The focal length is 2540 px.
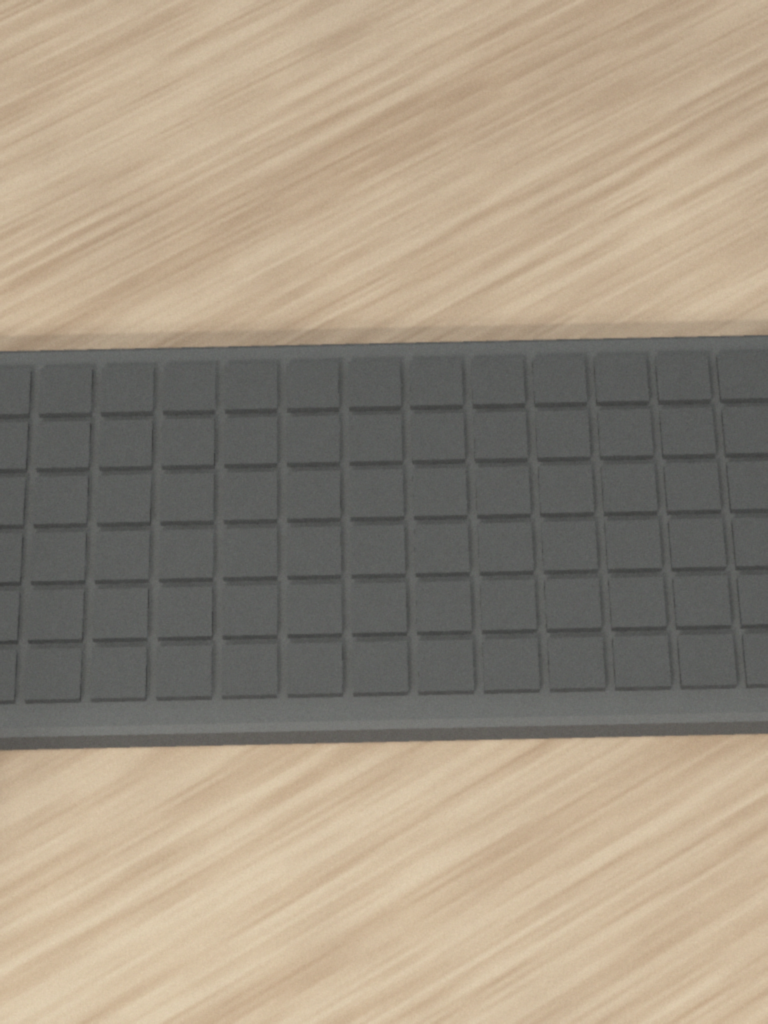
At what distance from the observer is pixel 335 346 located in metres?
0.791

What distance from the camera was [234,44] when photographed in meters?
0.862

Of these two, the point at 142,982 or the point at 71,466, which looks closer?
the point at 142,982

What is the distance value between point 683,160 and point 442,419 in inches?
5.33

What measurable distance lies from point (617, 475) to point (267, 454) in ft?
0.348

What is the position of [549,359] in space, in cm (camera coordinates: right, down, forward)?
(5.1, -4.7, 78.5)

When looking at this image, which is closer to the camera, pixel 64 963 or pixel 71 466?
pixel 64 963

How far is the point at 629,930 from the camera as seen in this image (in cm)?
71.8

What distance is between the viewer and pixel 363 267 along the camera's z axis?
821mm

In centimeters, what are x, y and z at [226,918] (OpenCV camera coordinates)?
(-4.5, 11.5, 72.1)

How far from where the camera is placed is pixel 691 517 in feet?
2.501

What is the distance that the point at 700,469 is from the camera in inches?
30.17

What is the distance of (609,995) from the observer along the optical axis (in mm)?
710

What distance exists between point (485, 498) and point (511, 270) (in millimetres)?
94

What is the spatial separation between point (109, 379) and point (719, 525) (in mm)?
192

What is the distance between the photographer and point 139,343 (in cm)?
80.8

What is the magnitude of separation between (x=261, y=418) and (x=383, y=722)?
0.347ft

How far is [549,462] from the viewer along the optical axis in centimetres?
77.1

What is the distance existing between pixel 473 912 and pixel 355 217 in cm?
23.9

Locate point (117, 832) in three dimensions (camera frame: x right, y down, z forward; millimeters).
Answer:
(-77, 93, 733)
